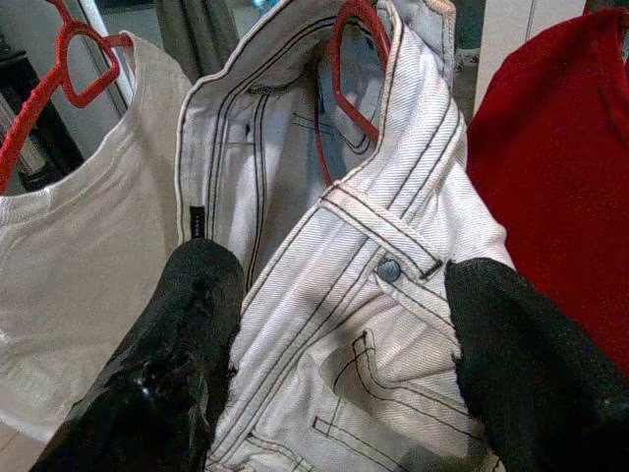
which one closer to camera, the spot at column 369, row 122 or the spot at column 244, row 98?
spot at column 369, row 122
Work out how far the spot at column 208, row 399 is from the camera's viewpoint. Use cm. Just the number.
6.9
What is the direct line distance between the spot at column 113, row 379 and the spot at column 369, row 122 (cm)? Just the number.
18.5
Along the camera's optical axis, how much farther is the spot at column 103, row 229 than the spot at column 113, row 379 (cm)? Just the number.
19.6
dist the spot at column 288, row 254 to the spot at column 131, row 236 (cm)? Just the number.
17.1
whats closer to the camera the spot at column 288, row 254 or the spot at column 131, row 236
spot at column 288, row 254
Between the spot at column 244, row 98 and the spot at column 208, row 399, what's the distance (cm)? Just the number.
25.6
